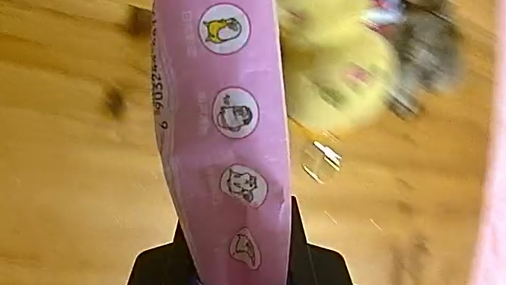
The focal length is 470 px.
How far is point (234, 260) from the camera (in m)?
0.085
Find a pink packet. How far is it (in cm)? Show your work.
Location: (217, 65)
Opposite edges: (162, 161), (288, 149)
Span in the image = √((288 − 162)² + (161 − 149)²) = 127 px
True span ≈ 2.4 cm
Distance from the camera = focal length × true span ÷ span in the image = 470 × 2.4 ÷ 127 = 8.9 cm
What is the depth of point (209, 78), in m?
0.084
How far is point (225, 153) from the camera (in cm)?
8.4
